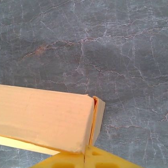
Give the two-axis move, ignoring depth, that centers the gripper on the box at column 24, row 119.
Adjust 36 millimetres left and 20 millimetres up.
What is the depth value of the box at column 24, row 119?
It's about 89 millimetres away.
